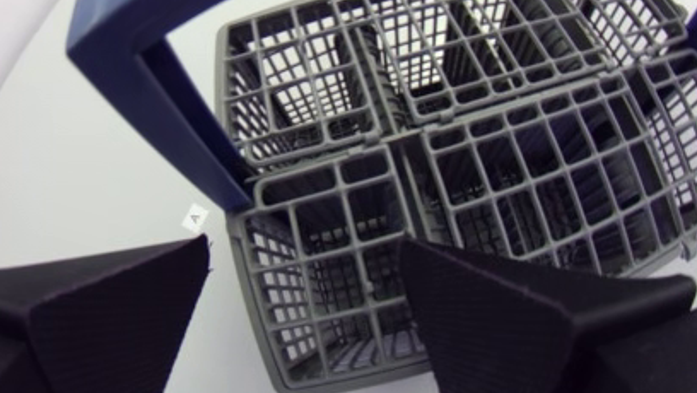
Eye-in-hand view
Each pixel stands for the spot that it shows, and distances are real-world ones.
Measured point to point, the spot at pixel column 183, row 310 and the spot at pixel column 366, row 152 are 7.5cm apart.
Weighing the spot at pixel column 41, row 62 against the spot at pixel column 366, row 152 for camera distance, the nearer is the spot at pixel column 366, row 152.
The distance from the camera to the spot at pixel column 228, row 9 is 30.3cm.
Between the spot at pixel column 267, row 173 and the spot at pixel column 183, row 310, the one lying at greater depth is the spot at pixel column 267, row 173.
